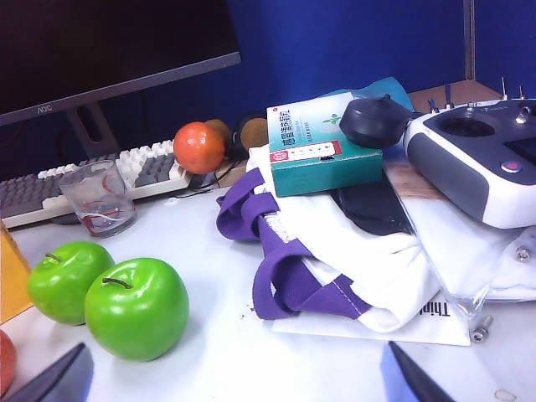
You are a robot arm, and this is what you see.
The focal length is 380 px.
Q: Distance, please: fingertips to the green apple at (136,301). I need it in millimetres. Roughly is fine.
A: 221 mm.
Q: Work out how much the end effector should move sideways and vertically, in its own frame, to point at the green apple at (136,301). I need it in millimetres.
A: Left by 98 mm; down by 137 mm.
